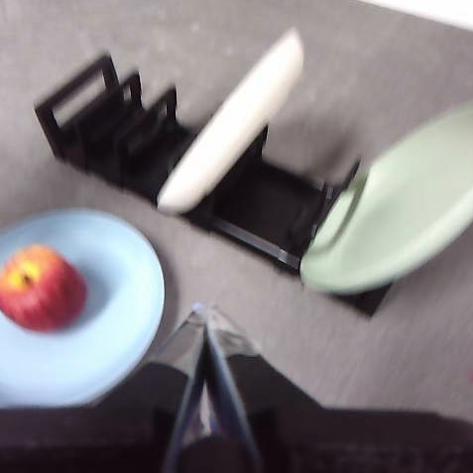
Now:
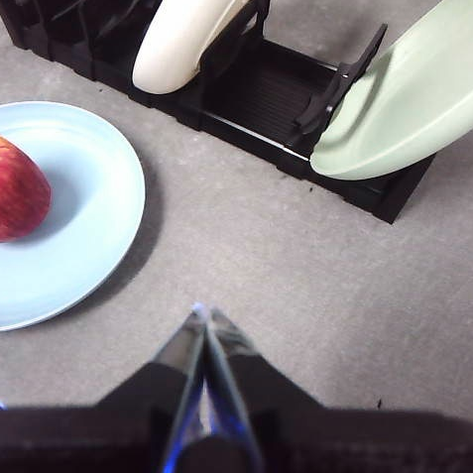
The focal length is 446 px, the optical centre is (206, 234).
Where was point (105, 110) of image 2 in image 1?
[131, 216]
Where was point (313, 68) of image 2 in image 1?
[304, 185]
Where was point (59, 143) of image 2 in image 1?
[92, 245]
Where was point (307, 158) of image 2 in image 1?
[298, 263]
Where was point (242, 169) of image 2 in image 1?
[244, 268]
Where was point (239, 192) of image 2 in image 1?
[242, 289]
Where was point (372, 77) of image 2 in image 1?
[351, 194]
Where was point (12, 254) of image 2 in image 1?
[53, 343]
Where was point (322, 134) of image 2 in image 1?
[311, 241]
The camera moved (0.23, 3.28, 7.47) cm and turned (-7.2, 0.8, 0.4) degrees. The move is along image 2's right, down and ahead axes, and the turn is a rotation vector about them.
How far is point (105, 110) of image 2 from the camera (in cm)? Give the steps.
Match in image 1: (131, 216)
Lens distortion: small
Without the rotation = (131, 216) rotated by (7.2, -0.8, -0.4) degrees = (123, 160)
Parallax in y = 160 − 110 = 50 px
Pixels from centre = 160 − 234 = -74 px
Depth = (focal length × move down − pixels from centre × move ahead) ÷ parallax = (446 × 3.28 − (-74) × 7.47) ÷ 50 = (1462.88 − (-552.78)) ÷ 50 = 2015.66 ÷ 50 = 40.3 cm
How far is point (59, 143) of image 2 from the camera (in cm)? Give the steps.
Match in image 1: (92, 245)
Lens distortion: small
Without the rotation = (92, 245) rotated by (7.2, -0.8, -0.4) degrees = (85, 190)
Parallax in y = 190 − 143 = 47 px
Pixels from centre = 190 − 234 = -44 px
Depth = (focal length × move down − pixels from centre × move ahead) ÷ parallax = (446 × 3.28 − (-44) × 7.47) ÷ 47 = (1462.88 − (-328.68)) ÷ 47 = 1791.56 ÷ 47 = 38.1 cm
